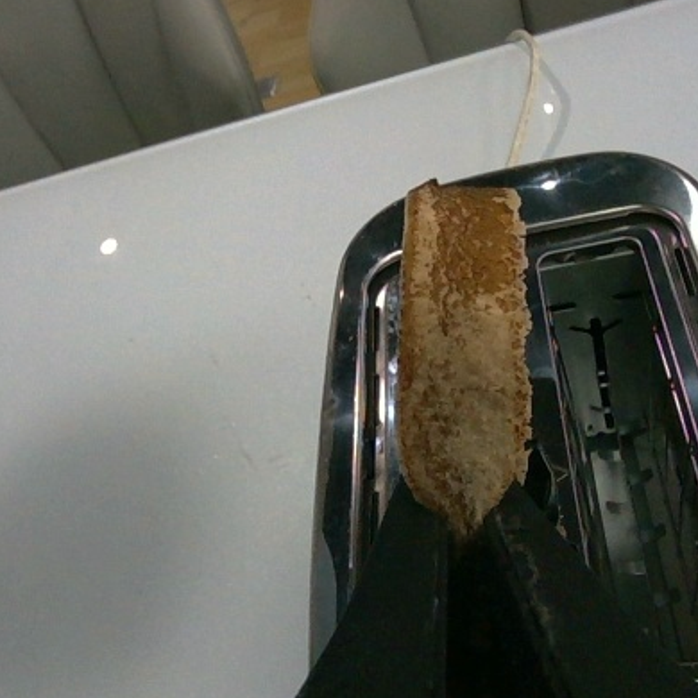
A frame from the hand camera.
Prompt: For a two-finger grasp, how wide is the bread seen at <462, 371> (cm)? Return JSON.
Response: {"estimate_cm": 1.6}

Prompt: Depth reading at the bread seen at <462, 371> (cm)? Return JSON.
Response: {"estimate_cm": 8.8}

